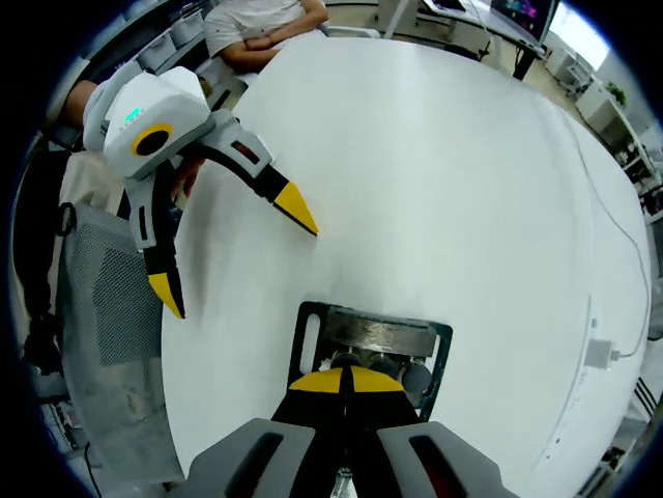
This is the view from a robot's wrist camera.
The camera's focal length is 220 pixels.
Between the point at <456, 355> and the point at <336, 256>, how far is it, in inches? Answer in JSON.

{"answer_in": 6}

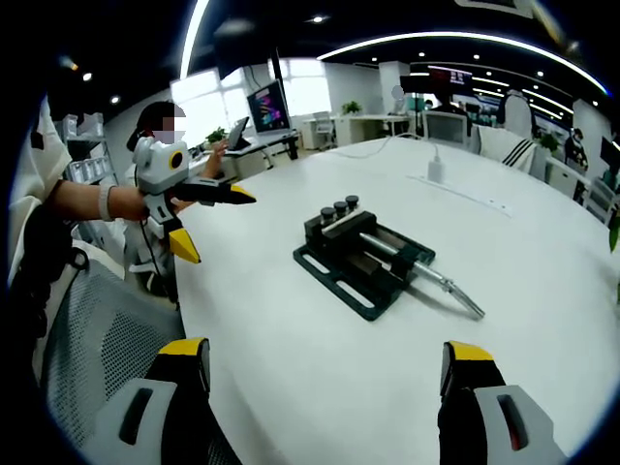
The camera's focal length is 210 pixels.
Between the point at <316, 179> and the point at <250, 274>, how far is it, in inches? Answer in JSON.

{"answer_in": 14}

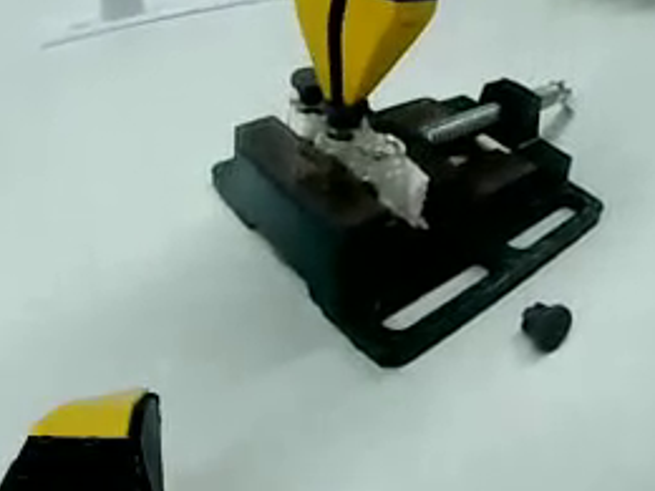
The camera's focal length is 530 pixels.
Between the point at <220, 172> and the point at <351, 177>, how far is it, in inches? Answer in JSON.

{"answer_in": 3}

